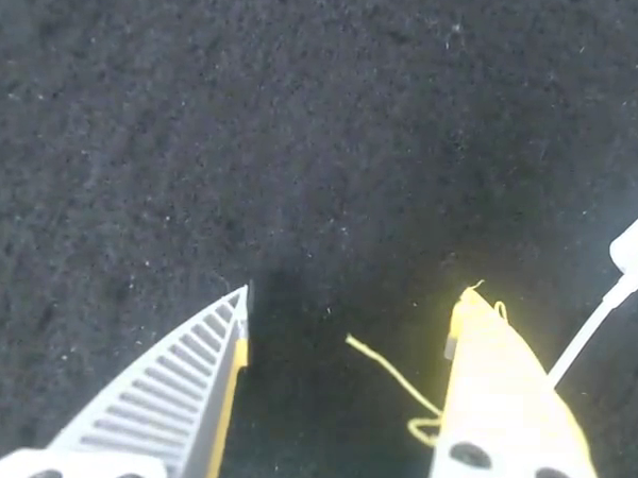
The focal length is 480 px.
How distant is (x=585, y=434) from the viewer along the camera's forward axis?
0.162 meters

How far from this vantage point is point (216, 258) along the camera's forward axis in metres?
0.141

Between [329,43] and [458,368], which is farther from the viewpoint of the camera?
[329,43]

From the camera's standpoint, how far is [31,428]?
131mm

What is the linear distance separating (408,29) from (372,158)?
1.68 inches

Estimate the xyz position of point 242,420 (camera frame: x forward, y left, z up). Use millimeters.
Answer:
(142, 22, -53)

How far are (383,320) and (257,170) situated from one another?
0.195 ft

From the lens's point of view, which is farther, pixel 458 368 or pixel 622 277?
pixel 622 277

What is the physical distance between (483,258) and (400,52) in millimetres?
70

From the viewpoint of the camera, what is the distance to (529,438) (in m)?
0.083

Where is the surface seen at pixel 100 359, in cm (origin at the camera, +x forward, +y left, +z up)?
(13.5, 6.1, -3.4)

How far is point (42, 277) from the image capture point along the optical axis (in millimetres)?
132

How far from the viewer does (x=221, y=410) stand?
0.313 ft

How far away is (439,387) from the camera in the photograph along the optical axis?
15.2 centimetres

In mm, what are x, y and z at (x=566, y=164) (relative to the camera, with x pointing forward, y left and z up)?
(159, -80, 24)

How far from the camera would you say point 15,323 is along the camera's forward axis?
0.131 m

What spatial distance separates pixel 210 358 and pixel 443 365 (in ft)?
0.271

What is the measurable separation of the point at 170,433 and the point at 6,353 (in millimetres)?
80

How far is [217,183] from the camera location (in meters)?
0.141

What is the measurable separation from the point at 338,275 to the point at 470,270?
0.042m
